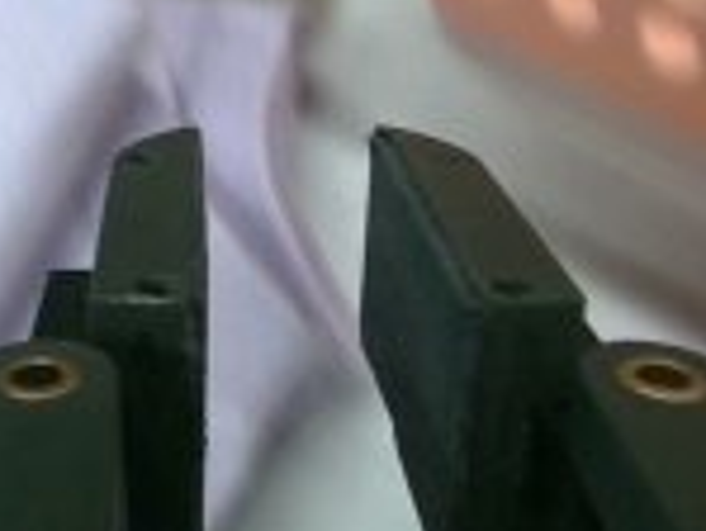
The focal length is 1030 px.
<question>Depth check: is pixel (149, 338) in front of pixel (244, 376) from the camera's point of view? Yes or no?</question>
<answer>Yes</answer>
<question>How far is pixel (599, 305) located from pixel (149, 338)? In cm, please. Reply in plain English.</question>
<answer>Straight line: 9.6 cm.</answer>
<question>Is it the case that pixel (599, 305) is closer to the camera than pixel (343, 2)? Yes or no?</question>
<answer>Yes</answer>
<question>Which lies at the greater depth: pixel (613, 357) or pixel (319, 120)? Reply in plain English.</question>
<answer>Pixel (319, 120) is further.</answer>
